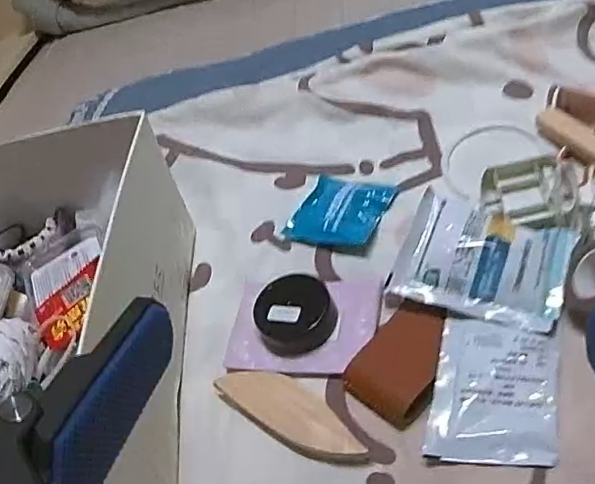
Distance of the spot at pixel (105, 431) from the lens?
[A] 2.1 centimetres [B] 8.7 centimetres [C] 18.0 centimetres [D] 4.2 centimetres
B
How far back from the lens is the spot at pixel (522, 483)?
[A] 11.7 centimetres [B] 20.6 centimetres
B
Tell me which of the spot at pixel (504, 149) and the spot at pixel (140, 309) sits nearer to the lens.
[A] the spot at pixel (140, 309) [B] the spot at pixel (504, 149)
A
